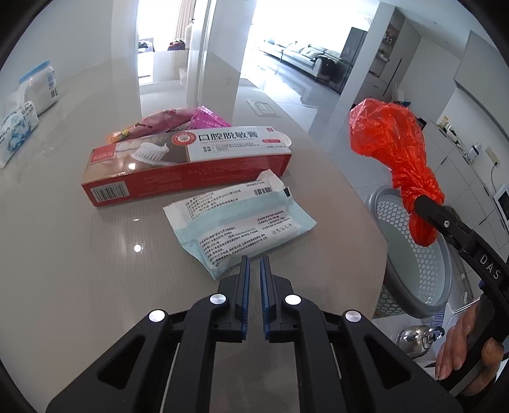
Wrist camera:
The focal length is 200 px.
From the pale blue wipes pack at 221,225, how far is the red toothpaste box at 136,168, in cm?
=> about 8.8 centimeters
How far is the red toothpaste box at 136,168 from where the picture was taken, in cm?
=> about 13.9 centimeters
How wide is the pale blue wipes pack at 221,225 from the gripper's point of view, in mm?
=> about 60 millimeters
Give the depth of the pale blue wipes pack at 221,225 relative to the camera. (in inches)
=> about 5.7 inches
